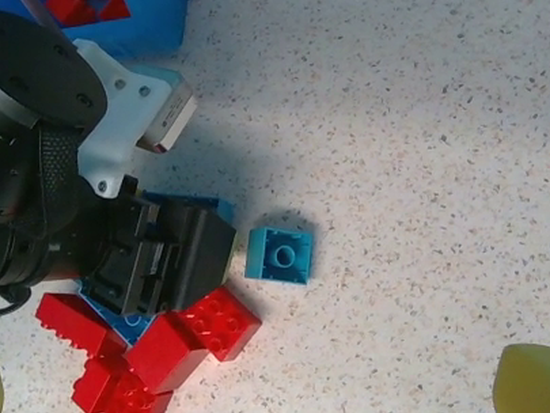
If I'm looking through this camera, how far away is the spot at pixel (495, 284)? No need to be exact. 30cm
What distance separates the square blue brick at (280, 254) from the camera? No need to be exact. 34cm
Would you say the spot at pixel (344, 18) sits under 61cm away from the camera? yes
Check which of the spot at pixel (68, 394) and the red bricks at (162, 352) is farther from the camera. the spot at pixel (68, 394)
Is the spot at pixel (459, 381) nearer than 20cm to the camera or not? no
Please verify whether the lens is less than 50cm from the spot at pixel (120, 165). yes
What's the distance to the spot at pixel (446, 374) from the camera position? No need to be exact. 30cm
